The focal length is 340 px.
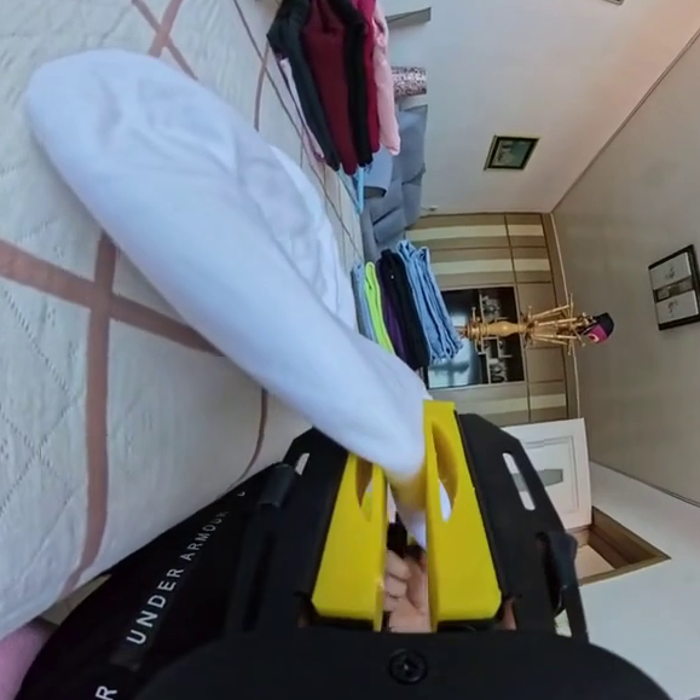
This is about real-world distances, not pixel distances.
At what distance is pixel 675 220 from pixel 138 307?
9.860 ft

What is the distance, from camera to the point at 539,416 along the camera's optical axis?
351.8 centimetres

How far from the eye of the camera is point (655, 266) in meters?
1.92

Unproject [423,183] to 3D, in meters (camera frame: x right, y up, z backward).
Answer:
(0.722, 1.773, -3.344)

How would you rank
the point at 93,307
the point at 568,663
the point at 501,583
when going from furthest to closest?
the point at 93,307, the point at 501,583, the point at 568,663

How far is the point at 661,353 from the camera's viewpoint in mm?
1945

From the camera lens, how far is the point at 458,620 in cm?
5.0

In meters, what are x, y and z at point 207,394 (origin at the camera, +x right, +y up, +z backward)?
(-0.097, -0.027, -0.220)

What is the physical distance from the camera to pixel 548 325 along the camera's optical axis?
5.713 feet

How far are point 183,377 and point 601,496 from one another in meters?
3.21

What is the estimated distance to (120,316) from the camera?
14.5 cm

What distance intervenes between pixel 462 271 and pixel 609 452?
2.61 m

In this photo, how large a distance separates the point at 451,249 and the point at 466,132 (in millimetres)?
1557

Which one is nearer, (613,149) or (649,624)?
(649,624)

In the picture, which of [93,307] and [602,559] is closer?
[93,307]

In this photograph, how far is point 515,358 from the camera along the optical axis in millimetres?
3676

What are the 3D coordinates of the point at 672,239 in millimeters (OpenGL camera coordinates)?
(2288, 936, -1723)

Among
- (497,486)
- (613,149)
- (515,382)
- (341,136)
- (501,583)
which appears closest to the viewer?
(501,583)

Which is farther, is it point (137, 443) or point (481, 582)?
point (137, 443)

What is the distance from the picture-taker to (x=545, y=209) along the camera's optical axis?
366.5 cm

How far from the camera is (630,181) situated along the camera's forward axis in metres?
2.12

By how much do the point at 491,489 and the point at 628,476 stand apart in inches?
141.06

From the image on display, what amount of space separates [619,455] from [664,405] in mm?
843
